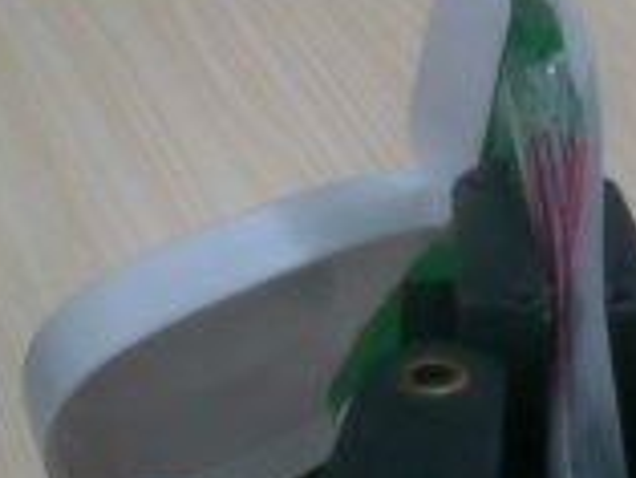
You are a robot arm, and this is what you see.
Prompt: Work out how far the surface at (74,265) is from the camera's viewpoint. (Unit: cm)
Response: 32.1 cm

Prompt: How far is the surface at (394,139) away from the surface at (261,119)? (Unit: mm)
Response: 55 mm

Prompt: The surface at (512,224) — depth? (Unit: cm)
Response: 9.2 cm

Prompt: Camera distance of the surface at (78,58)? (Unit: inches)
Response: 14.6 in

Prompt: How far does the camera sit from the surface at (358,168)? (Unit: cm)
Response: 35.3 cm

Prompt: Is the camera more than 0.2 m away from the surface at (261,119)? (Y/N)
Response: Y

